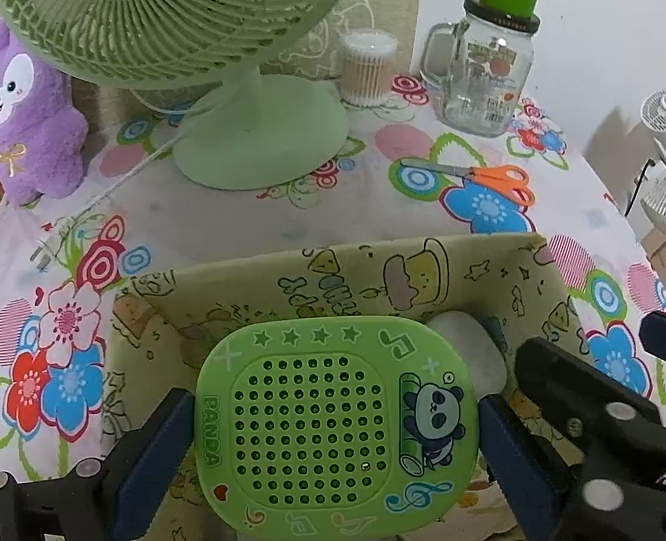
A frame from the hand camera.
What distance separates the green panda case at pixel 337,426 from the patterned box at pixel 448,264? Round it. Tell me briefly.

About 3 inches.

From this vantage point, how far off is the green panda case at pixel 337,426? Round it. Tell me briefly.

Depth: 4 inches.

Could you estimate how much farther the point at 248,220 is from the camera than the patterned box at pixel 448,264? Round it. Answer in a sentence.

The gap is 5 inches.

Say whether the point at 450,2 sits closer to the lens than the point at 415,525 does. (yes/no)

no

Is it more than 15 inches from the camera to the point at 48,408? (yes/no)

no

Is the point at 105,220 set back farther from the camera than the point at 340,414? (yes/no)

yes

